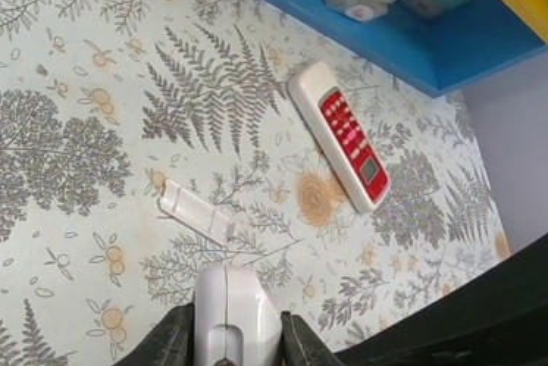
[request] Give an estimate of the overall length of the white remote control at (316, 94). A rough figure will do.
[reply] 131mm
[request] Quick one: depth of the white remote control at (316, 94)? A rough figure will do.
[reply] 472mm
